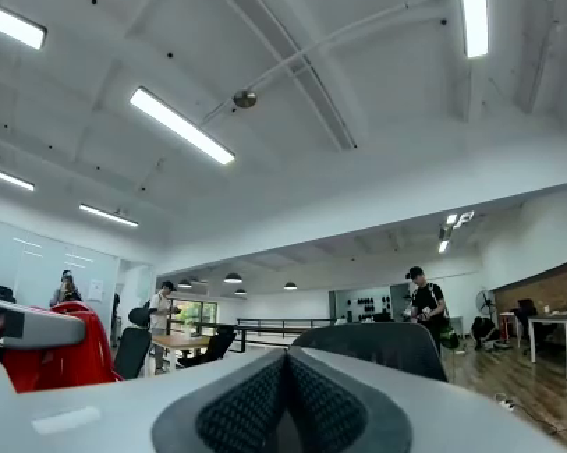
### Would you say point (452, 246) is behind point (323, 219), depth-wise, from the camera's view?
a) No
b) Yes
b

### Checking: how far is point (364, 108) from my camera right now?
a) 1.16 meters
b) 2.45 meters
b

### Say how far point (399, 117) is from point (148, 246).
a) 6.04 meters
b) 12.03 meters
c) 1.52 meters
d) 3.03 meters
a

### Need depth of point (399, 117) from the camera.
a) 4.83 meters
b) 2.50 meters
b

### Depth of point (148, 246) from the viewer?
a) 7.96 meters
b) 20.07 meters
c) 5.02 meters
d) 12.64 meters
c

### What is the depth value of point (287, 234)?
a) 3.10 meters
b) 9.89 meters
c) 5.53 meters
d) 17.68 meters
a

